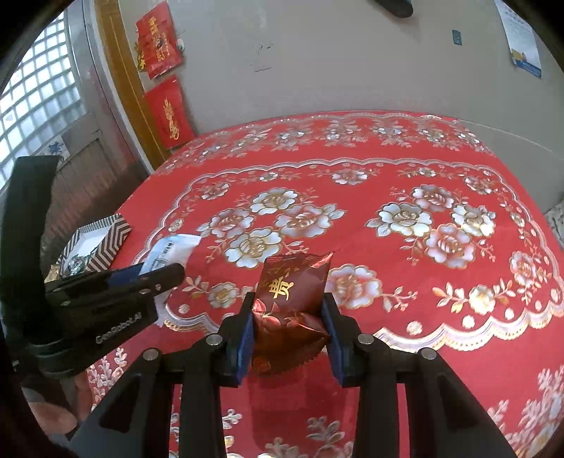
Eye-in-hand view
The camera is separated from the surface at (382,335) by 13.6cm.
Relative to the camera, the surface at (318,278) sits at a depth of 11.0cm.
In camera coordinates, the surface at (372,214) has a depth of 21.9cm.
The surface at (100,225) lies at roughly 30.9cm from the camera.
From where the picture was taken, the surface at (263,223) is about 24.4cm away.
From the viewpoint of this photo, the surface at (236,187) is 31.5cm away.
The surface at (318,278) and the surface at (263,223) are 14.7cm apart.
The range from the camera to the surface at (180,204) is 32.3cm.
